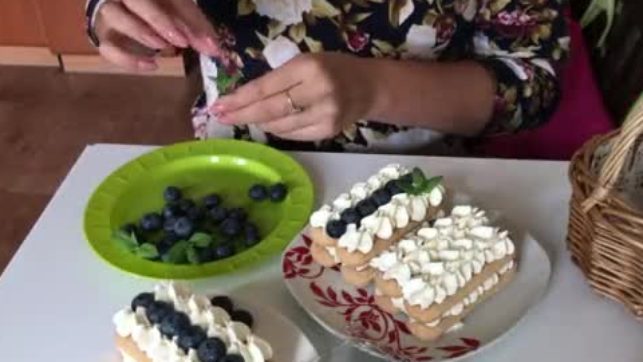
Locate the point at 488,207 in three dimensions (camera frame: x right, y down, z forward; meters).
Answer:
(0.19, 0.03, 0.98)

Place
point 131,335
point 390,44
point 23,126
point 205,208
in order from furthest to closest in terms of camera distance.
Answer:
point 23,126, point 390,44, point 205,208, point 131,335

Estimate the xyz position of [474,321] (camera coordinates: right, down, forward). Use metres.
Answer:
(0.15, 0.14, 0.84)

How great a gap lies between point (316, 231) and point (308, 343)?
13 cm

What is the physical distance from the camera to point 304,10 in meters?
1.19

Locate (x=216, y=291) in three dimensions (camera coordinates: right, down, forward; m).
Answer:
(-0.11, 0.12, 0.90)

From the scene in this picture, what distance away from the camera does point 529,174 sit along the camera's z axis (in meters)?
1.04

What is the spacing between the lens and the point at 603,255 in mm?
812

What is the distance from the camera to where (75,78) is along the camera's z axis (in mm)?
2907

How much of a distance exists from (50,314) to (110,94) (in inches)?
79.7

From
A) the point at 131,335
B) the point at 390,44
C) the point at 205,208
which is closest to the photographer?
the point at 131,335

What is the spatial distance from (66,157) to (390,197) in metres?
1.82

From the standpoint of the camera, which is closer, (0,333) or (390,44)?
(0,333)

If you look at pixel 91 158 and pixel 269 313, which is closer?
pixel 269 313

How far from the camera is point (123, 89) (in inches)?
112

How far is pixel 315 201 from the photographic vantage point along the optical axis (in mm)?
1006

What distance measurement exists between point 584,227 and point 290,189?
1.15 feet

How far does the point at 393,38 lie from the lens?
1.20m

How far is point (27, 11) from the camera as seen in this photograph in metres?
2.89

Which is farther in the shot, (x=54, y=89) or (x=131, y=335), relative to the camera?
(x=54, y=89)

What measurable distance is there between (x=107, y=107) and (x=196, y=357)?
212cm

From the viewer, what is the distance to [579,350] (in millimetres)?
818

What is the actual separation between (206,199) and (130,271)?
14 cm
